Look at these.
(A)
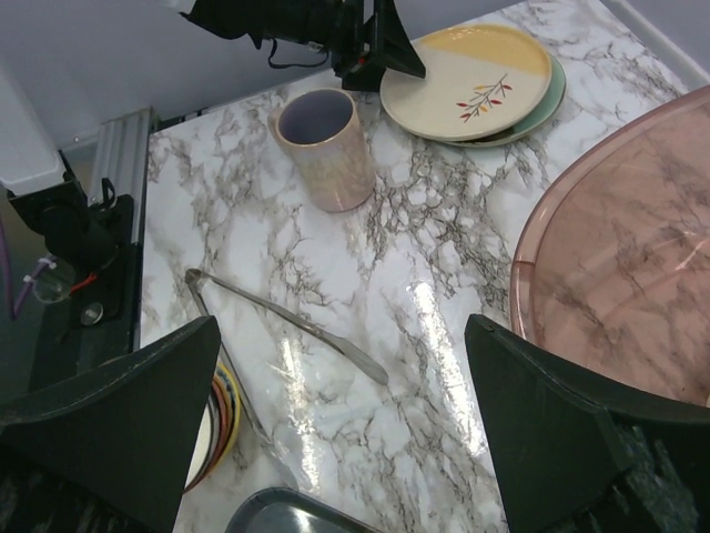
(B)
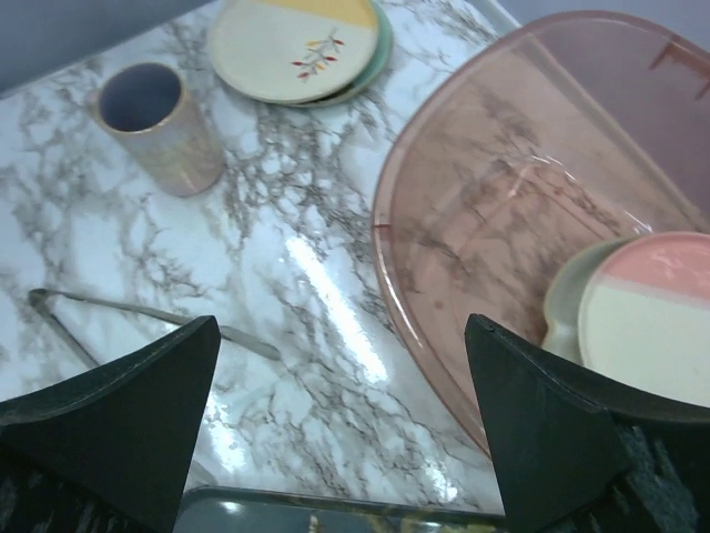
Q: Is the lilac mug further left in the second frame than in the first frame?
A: Yes.
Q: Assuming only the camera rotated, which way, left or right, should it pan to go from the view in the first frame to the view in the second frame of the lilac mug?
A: Right.
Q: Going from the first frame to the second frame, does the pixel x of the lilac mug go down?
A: Yes.
